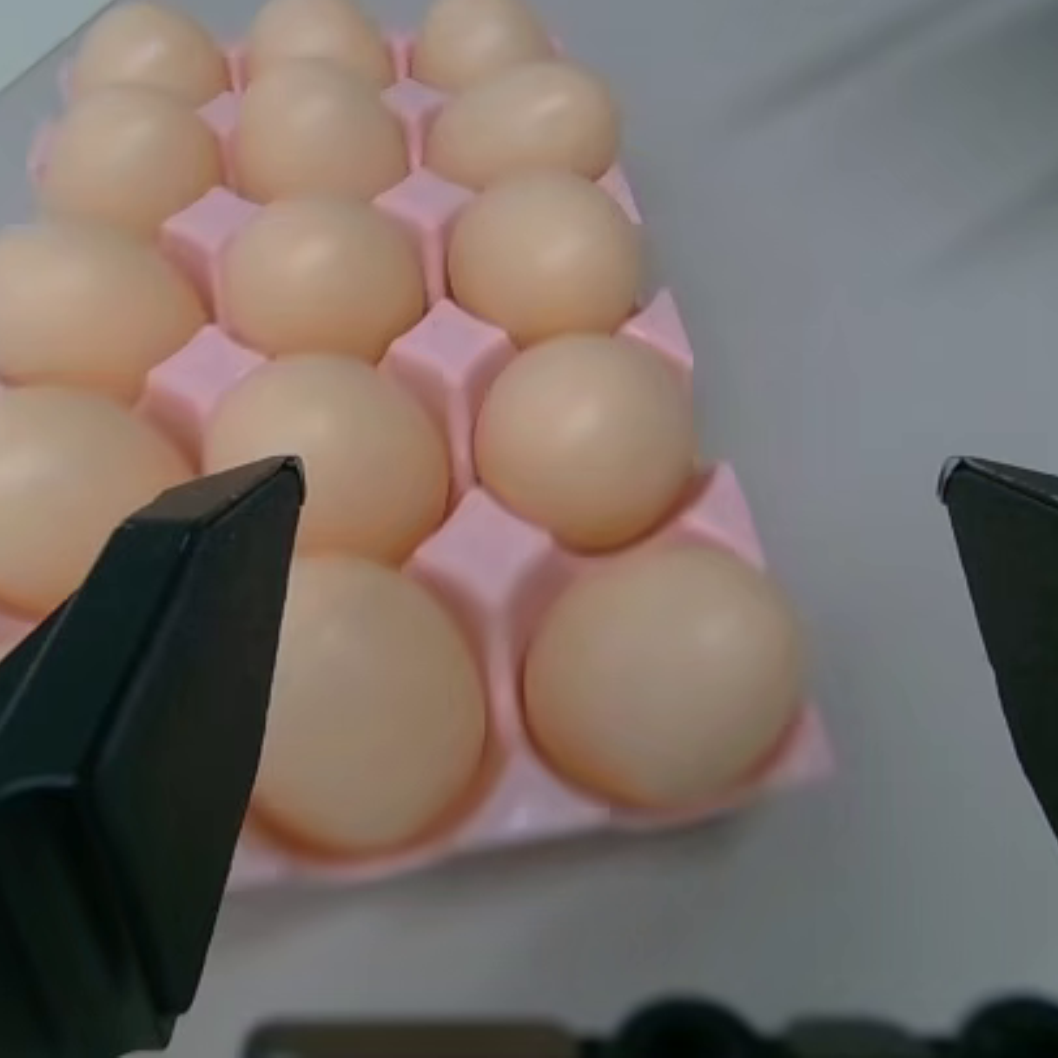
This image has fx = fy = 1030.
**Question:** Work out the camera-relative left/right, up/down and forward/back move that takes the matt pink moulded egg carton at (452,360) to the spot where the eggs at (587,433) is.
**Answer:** 2.5 centimetres right, 1.4 centimetres down and 2.6 centimetres back.

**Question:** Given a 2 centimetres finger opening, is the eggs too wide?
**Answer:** Yes.

